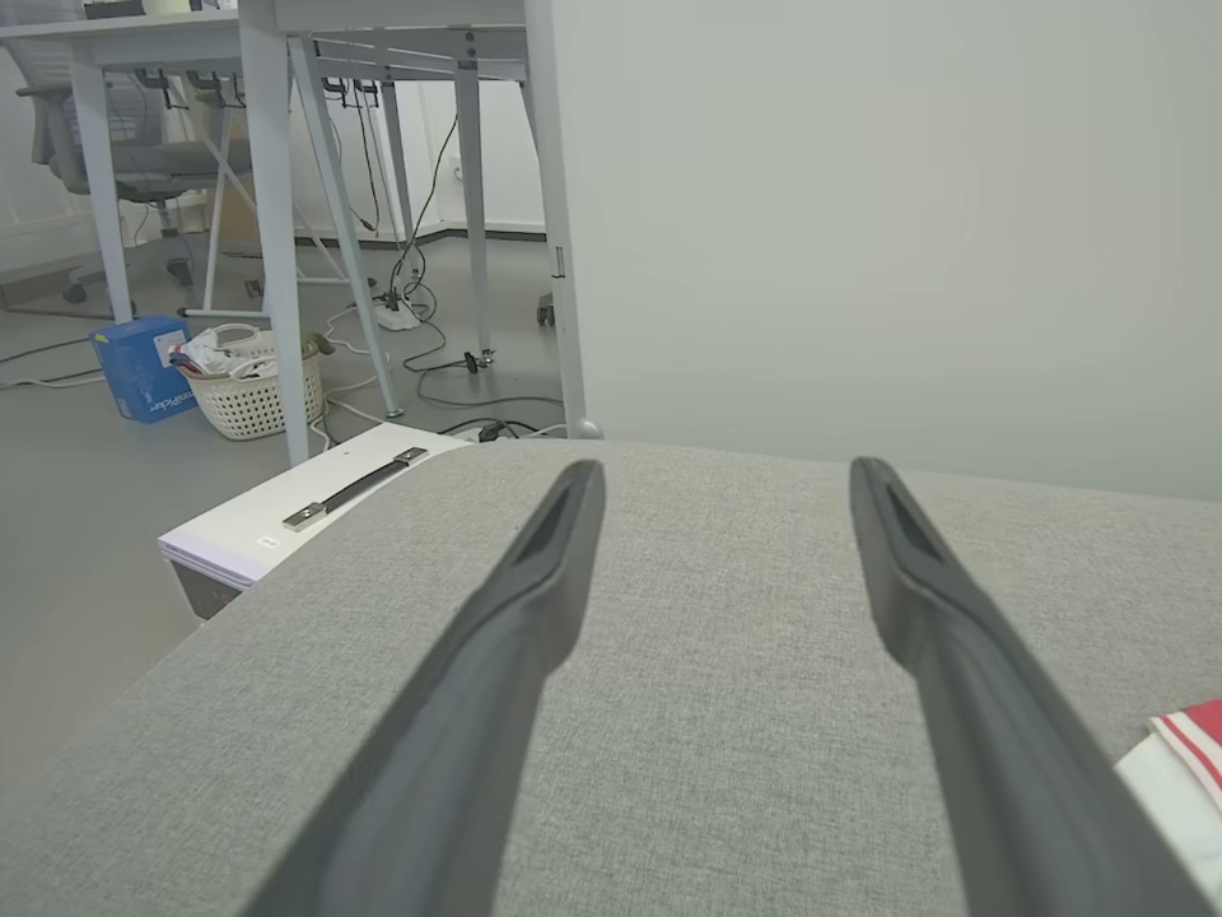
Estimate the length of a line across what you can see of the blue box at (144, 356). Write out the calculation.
Real span: about 21.3 cm
Edge pixels: (134, 319), (162, 418)
Span in the image = sqrt((162 - 134)^2 + (418 - 319)^2) = 103 px
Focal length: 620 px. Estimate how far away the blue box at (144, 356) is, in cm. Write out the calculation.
Distance from the camera = focal length * real span / span in the image = 620 * 21.3 / 103 = 128.2 cm
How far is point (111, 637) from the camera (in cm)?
77.9
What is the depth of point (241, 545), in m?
0.67
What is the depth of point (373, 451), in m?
0.85
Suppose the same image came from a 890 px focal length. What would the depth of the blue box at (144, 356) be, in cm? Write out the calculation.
Distance from the camera = focal length * real span / span in the image = 890 * 21.3 / 103 = 184.0 cm
